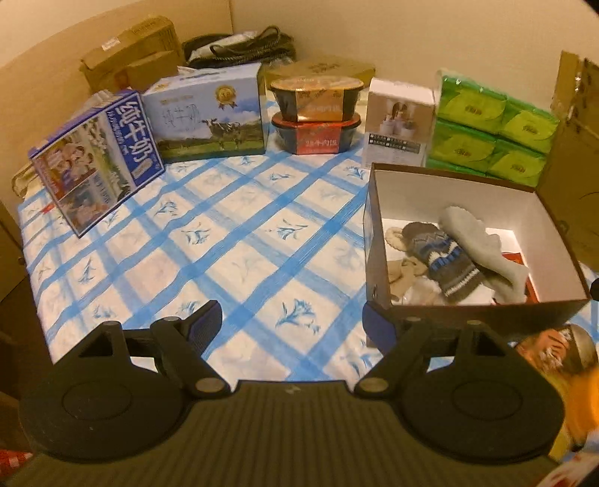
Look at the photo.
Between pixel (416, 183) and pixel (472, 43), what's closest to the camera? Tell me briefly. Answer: Pixel (416, 183) is nearer the lens.
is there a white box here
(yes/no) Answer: Yes
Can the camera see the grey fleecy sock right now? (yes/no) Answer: Yes
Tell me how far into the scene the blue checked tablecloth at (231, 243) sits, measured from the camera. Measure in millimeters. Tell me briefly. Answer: Maybe 472 millimetres.
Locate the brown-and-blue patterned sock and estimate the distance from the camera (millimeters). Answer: (441, 262), 377 millimetres
